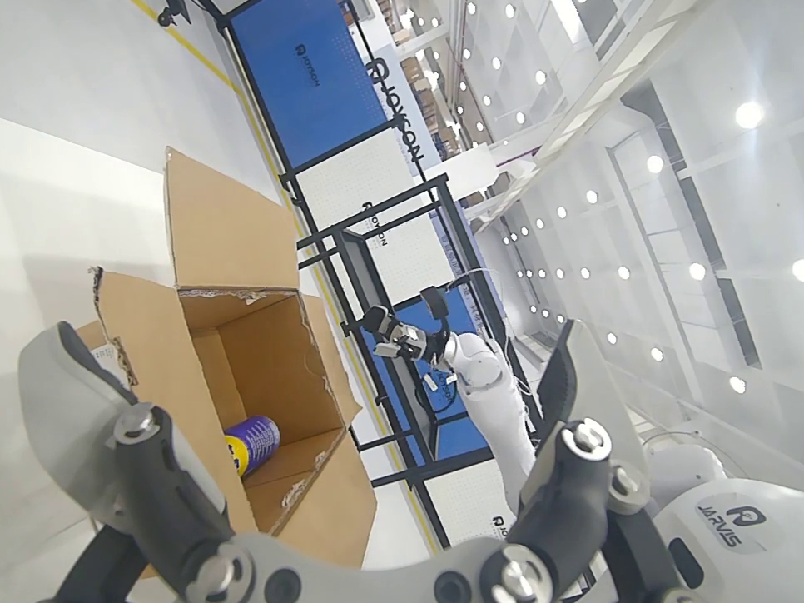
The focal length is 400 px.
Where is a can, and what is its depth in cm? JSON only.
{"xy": [250, 442], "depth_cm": 51.9}
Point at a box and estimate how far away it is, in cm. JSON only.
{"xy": [260, 361], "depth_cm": 64.0}
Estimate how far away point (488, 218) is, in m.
6.125
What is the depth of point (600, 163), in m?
5.077
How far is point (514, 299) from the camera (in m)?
6.308
